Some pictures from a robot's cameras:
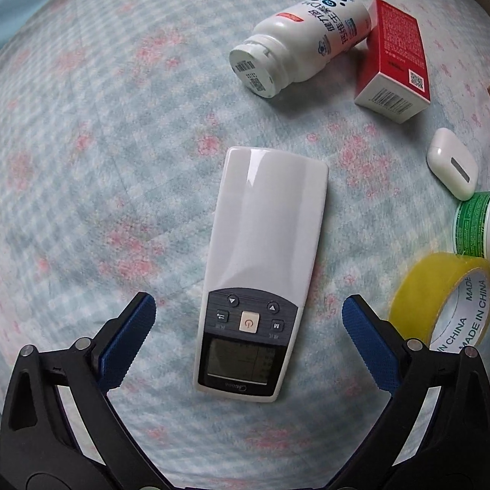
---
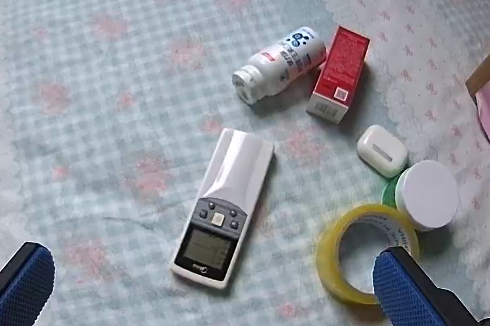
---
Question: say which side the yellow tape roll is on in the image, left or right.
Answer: right

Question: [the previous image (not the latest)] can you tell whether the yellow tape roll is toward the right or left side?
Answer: right

